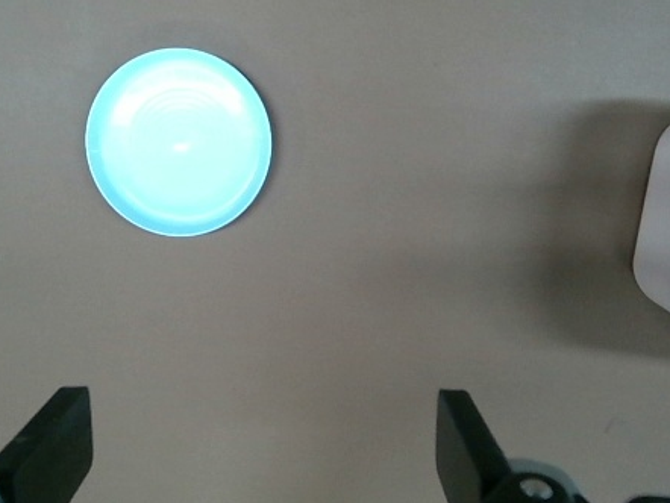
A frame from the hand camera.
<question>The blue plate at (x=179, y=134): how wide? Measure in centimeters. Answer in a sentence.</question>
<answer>The estimated width of the blue plate at (x=179, y=134) is 18.2 centimeters.</answer>
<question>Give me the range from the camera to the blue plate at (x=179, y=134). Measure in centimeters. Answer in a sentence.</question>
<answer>The camera sees the blue plate at (x=179, y=134) at a depth of 58.7 centimeters.</answer>
